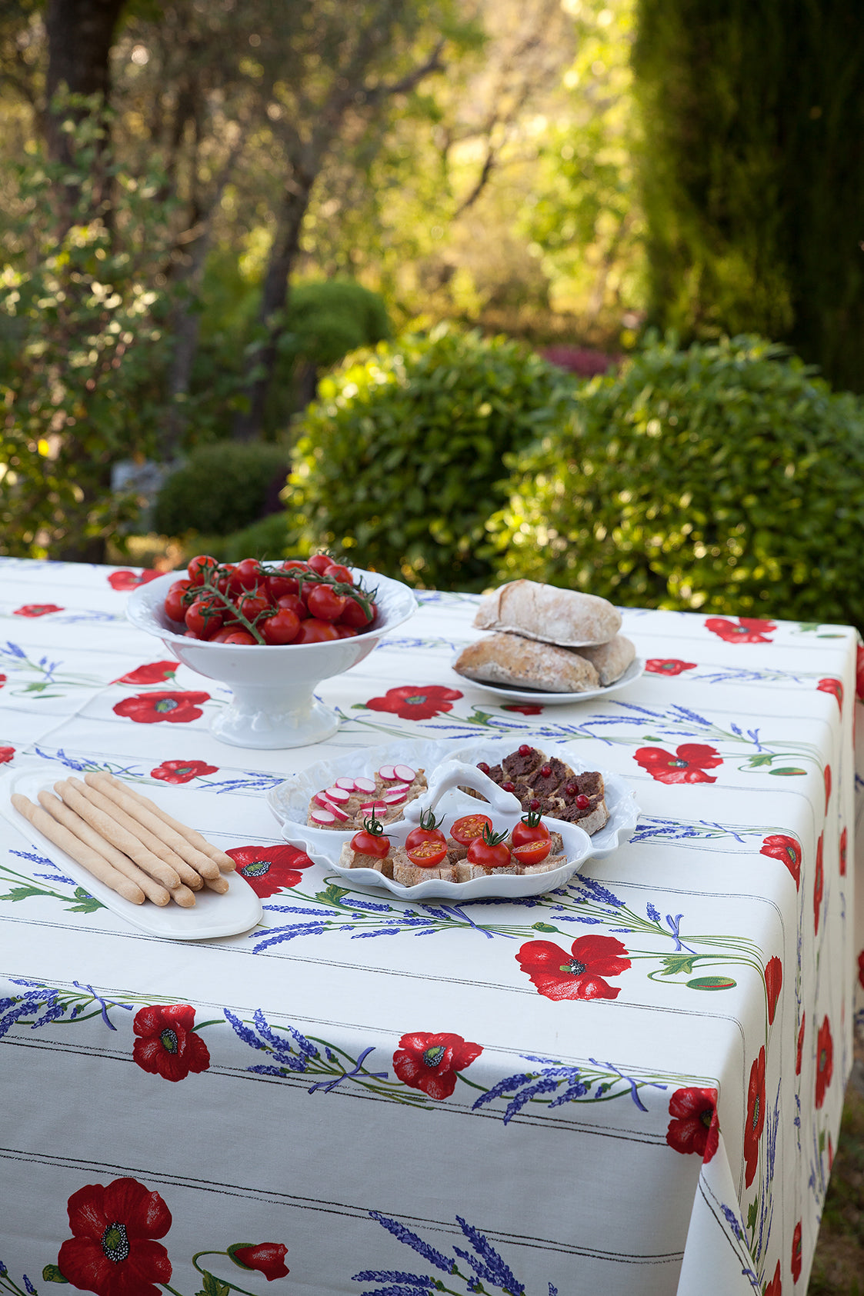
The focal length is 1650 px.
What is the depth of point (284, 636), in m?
1.551
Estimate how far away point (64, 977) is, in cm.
124.0
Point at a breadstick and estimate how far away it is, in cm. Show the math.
Position in the image: (141, 834)
Endpoints: (69, 779), (201, 885)
Size in pixels = √((201 - 69)² + (885 - 779)²) = 169 px
True size ≈ 14.1 cm
Depth = focal length · true size / size in pixels = 1650 · 14.1 / 169 = 137.7 cm
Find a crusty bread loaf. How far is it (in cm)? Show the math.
Position in the image: (525, 665)
Endpoints: (459, 654), (598, 677)
Size in pixels = √((598 - 459)² + (677 - 654)²) = 141 px
True size ≈ 14.9 cm
Depth = focal length · true size / size in pixels = 1650 · 14.9 / 141 = 174.4 cm
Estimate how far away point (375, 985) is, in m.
1.236
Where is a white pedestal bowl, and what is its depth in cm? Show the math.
Position in the image: (271, 666)
Endpoints: (134, 625), (406, 620)
Size in pixels = √((406 - 134)² + (625 - 620)²) = 272 px
True size ≈ 26.7 cm
Depth = focal length · true size / size in pixels = 1650 · 26.7 / 272 = 162.0 cm
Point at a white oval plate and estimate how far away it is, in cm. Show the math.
Position in the image: (428, 760)
Endpoints: (268, 804), (636, 822)
Size in pixels = √((636 - 268)² + (822 - 804)²) = 368 px
True size ≈ 32.3 cm
Depth = focal length · true size / size in pixels = 1650 · 32.3 / 368 = 144.8 cm
